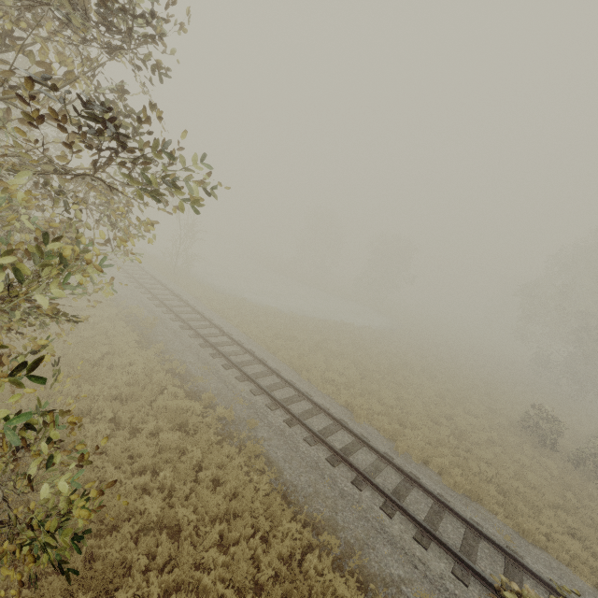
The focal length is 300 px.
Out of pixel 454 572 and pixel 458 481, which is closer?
pixel 454 572

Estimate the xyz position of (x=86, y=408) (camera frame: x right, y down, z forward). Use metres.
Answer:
(-6.28, 3.24, 8.84)

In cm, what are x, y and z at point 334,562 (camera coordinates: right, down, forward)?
(83, 623, 708)

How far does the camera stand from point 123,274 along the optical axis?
20.6 m

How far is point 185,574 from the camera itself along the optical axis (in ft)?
19.3

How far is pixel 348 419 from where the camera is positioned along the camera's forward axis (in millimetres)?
12594

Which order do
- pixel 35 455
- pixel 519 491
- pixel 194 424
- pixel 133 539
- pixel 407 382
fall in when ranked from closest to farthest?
pixel 35 455 < pixel 133 539 < pixel 194 424 < pixel 519 491 < pixel 407 382

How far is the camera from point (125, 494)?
6551 millimetres

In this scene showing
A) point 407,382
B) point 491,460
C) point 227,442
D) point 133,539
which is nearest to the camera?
point 133,539

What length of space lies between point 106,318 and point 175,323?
323 cm

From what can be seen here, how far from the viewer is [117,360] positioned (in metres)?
11.3

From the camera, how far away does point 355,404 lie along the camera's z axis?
1410 centimetres

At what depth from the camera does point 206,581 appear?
5.85 meters

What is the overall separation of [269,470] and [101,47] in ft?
31.7

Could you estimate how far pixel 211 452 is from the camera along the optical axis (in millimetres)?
9117

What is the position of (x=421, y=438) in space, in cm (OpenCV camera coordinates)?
(551, 627, 1341)

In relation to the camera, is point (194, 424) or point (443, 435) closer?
point (194, 424)

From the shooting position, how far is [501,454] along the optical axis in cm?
1367

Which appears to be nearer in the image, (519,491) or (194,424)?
(194,424)

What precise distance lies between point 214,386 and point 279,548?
6.12m
